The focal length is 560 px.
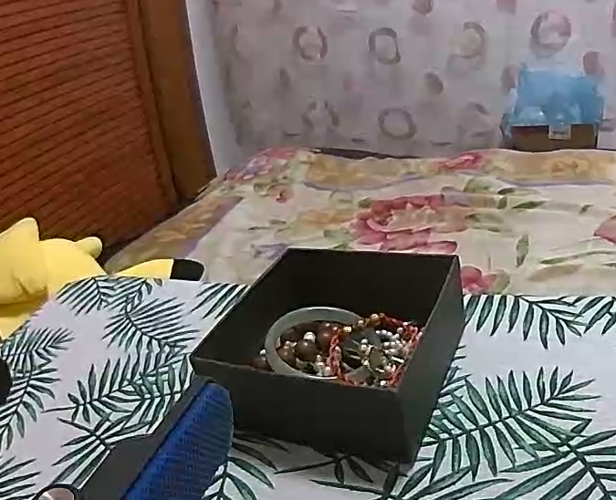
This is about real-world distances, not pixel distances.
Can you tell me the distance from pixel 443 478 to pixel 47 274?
0.684m

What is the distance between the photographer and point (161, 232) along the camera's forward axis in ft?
4.187

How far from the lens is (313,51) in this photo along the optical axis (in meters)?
2.194

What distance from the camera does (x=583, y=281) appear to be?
85.8 cm

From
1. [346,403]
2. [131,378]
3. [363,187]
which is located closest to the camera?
[346,403]

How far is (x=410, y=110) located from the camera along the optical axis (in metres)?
2.147

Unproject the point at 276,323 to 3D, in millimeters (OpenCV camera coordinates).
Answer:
(-21, 46, 357)

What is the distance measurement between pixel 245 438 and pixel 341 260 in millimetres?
137

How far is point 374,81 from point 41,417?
1988mm

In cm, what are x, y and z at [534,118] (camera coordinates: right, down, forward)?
(80.0, -47.9, 186.5)

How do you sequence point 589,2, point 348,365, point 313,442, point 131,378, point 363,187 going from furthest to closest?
point 589,2 > point 363,187 > point 131,378 > point 348,365 > point 313,442

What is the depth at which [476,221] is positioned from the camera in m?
1.139

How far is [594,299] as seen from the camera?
1.175 feet

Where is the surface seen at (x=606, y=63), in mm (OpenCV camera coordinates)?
(1057, -690, 1756)

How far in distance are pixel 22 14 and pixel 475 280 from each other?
1.070 meters

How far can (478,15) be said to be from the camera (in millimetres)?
1879

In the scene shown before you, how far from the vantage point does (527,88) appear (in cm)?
190.8

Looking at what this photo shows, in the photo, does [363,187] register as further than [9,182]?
Yes

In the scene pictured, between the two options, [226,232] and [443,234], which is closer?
[443,234]

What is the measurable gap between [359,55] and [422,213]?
44.58 inches

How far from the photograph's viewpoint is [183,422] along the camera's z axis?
0.338 ft

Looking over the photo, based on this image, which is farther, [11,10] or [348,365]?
[11,10]

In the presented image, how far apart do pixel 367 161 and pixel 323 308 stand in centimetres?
122.3
